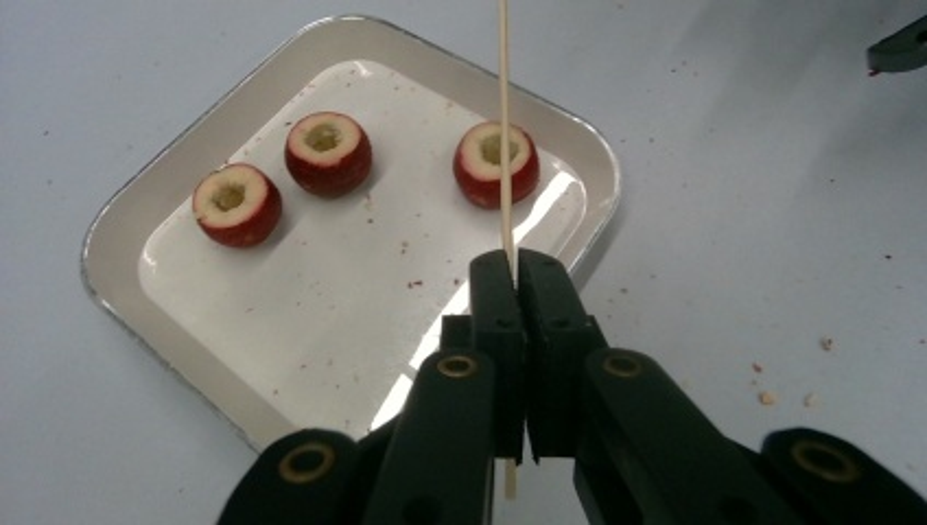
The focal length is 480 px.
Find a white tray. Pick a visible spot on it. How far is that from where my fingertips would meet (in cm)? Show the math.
Where the fingertips would meet: pixel (504, 294), depth ≈ 11.4 cm
White tray: pixel (294, 322), depth ≈ 16.5 cm
Ahead = object depth − fingertip depth = 16.5 − 11.4 = 5.1 cm
Right of the fingertips ≈ -6.9 cm
Down from the fingertips ≈ 1.3 cm
Straight-line distance = √(ahead² + right² + down²) = √(5.1² + (-6.9)² + 1.3²) = 8.7 cm
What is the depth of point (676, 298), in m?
0.164
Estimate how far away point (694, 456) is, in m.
0.053
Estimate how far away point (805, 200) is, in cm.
17.6
